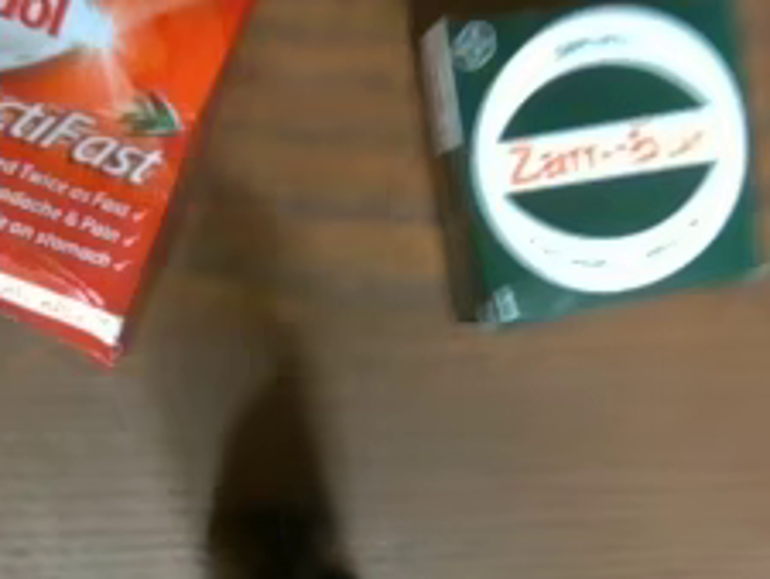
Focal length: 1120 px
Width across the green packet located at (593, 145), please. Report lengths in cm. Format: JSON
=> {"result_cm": 6.5}
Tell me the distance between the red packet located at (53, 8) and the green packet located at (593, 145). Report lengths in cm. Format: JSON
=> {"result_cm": 11.0}
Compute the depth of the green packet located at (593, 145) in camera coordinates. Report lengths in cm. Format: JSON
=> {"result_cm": 22.7}
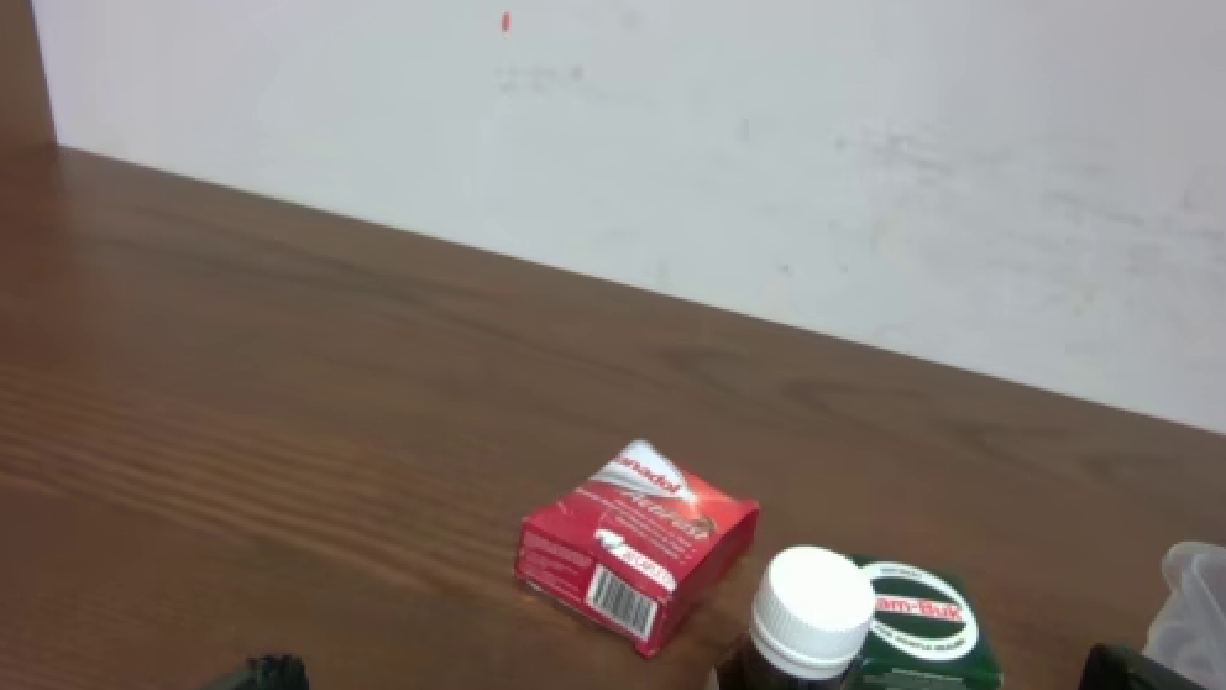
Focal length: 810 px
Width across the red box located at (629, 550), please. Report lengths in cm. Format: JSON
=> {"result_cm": 7.1}
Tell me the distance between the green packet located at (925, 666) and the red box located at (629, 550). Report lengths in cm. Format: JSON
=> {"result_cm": 12.5}
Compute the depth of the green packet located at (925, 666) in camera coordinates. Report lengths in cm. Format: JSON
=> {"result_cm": 31.4}
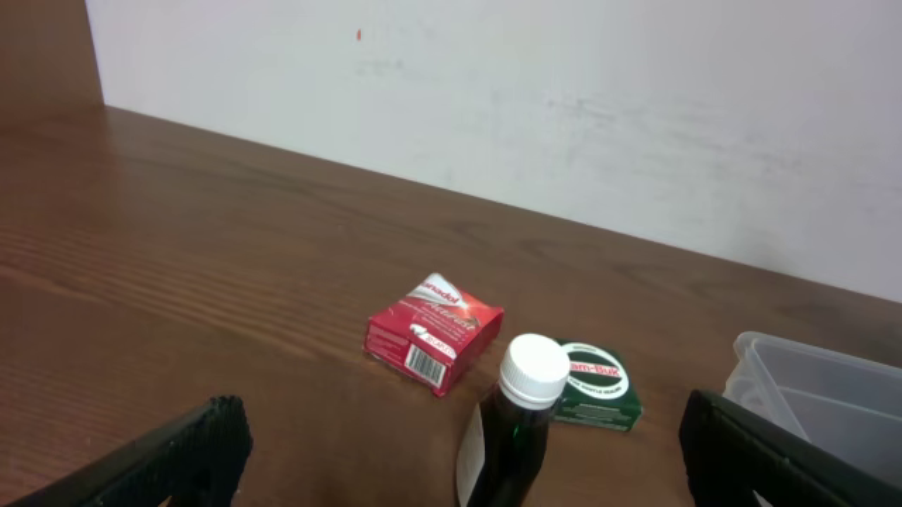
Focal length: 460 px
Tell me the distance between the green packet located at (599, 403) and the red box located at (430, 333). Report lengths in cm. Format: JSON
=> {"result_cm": 12.6}
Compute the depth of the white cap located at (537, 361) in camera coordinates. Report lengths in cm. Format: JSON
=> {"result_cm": 20.4}
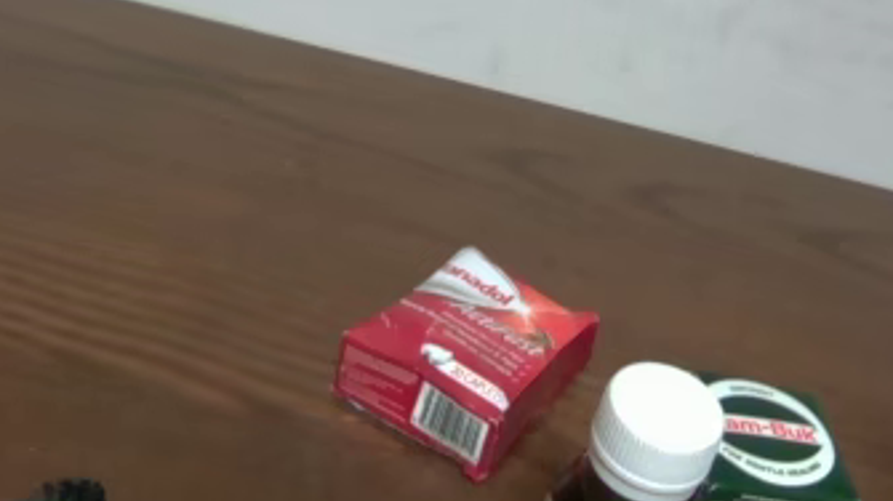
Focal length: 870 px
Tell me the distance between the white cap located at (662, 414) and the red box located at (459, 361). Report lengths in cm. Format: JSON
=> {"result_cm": 12.6}
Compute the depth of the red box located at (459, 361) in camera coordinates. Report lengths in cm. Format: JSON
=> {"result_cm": 31.8}
